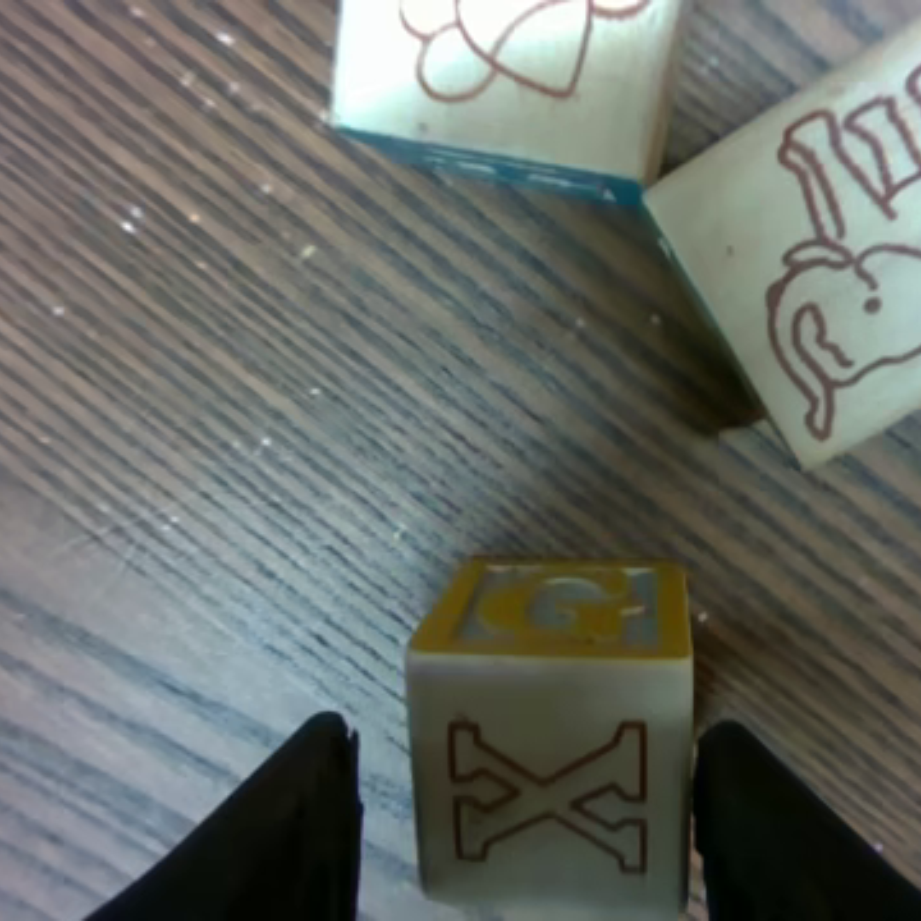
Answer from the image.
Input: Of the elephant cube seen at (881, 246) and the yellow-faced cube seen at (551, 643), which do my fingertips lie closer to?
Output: yellow-faced cube
